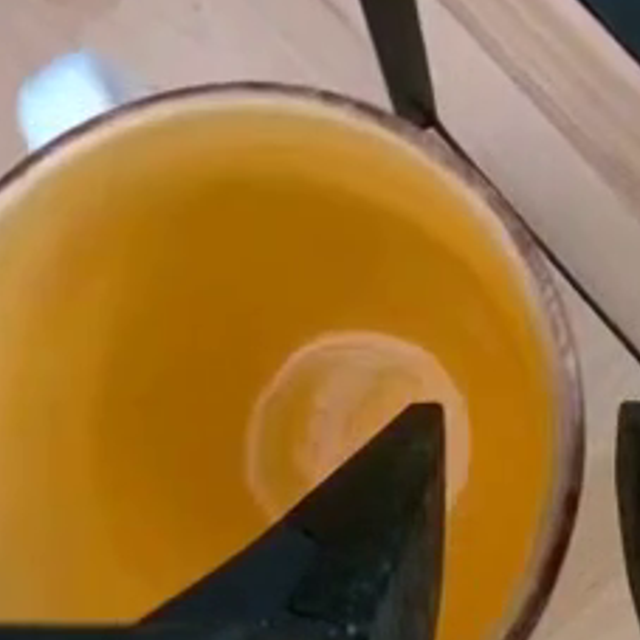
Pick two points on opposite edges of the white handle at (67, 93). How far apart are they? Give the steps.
True size ≈ 3.3 cm
Opposite edges: (19, 117), (115, 70)
Size in pixels = √((115 - 19)² + (117 - 70)²) = 107 px
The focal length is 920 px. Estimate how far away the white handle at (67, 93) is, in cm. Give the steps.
Distance from the camera = focal length × true size / size in pixels = 920 × 3.3 / 107 = 28.4 cm
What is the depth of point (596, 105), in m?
0.270
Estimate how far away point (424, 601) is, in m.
0.083
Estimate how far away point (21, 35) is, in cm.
28.9
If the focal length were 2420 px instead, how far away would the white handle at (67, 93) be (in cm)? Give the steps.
Distance from the camera = focal length × true size / size in pixels = 2420 × 3.3 / 107 = 74.6 cm
